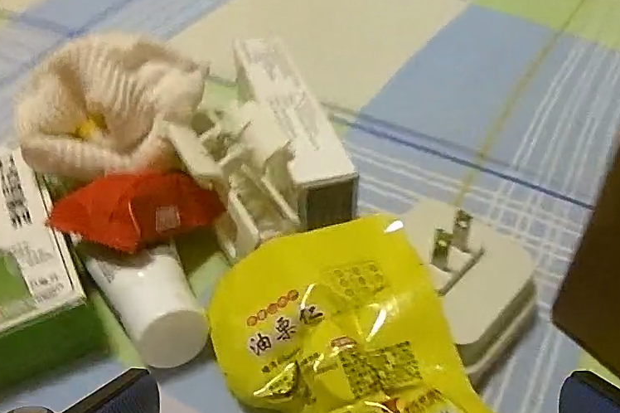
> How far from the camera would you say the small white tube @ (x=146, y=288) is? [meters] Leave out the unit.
0.20
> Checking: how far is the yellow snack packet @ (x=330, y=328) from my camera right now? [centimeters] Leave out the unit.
19
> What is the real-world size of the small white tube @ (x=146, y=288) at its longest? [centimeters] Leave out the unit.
4
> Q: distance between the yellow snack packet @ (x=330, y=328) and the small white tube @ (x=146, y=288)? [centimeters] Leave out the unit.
6
